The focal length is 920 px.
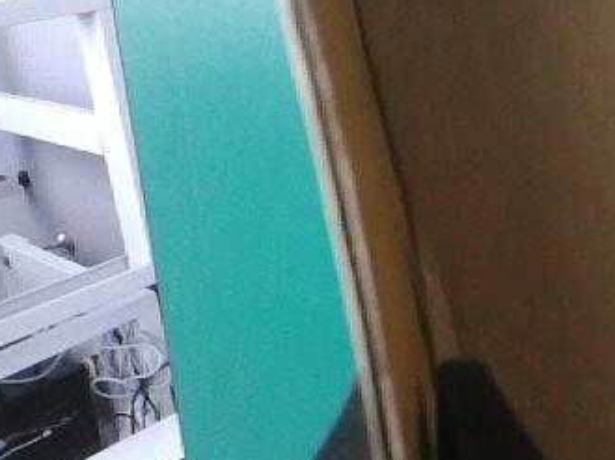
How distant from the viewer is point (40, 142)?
2.614 metres

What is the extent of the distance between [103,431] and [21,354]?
35.7cm

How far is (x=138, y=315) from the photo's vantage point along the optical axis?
219.6 cm

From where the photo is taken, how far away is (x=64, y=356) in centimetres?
236.8

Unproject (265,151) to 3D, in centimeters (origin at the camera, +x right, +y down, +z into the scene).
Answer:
(-1.8, -3.5, 41.3)

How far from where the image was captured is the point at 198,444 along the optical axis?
56.0cm

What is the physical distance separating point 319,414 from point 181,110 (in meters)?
0.162

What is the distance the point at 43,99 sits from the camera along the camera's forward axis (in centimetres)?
238.2

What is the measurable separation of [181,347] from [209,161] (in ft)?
0.434

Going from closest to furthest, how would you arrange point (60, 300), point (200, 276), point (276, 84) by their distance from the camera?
point (276, 84)
point (200, 276)
point (60, 300)

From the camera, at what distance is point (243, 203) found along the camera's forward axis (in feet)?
1.451

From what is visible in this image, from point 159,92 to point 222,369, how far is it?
153 mm

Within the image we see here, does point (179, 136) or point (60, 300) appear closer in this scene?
point (179, 136)

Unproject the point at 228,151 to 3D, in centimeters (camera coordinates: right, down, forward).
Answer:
(-3.7, -3.7, 43.7)

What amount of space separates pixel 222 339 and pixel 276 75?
0.168 meters

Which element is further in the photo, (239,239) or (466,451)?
(239,239)

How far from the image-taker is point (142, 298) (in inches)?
86.26

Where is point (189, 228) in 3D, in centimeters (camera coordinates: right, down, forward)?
(-6.0, -0.1, 48.7)

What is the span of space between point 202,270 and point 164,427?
160.4cm

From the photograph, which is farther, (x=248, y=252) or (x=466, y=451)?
(x=248, y=252)

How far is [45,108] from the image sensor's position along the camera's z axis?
2.327 m

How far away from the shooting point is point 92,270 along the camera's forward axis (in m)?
2.177

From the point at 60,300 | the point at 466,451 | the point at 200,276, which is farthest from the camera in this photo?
the point at 60,300
